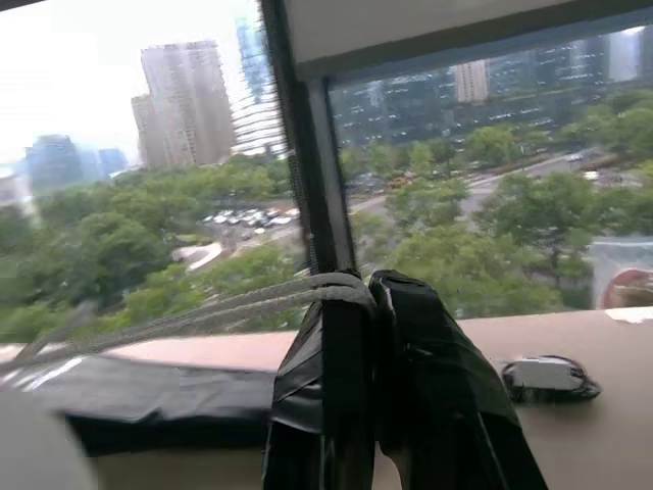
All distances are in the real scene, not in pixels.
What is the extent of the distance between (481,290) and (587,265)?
0.23m

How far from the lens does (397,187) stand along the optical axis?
85.5 centimetres

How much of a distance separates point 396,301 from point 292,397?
0.03 metres

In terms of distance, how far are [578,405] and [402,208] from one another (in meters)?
0.54

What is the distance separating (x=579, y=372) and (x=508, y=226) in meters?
0.54

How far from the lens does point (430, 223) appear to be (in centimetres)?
89.3

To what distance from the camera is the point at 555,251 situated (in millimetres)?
880

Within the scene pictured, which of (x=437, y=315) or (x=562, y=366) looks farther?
(x=562, y=366)

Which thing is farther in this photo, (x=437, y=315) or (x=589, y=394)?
(x=589, y=394)

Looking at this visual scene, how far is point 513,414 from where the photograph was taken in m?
0.06

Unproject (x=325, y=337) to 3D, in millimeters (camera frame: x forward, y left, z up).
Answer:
(67, -1, -15)

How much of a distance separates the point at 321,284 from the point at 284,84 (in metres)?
0.59

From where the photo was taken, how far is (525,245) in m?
0.88

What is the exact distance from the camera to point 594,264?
2.860 feet

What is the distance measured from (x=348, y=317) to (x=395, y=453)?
0.02 meters

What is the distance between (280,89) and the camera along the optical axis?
623mm

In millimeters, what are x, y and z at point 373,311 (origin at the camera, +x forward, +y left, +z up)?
(76, -10, -13)

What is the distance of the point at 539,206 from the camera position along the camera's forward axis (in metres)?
0.84

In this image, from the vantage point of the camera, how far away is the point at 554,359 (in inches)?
15.40

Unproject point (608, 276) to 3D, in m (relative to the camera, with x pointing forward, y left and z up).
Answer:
(0.871, -0.631, -0.066)
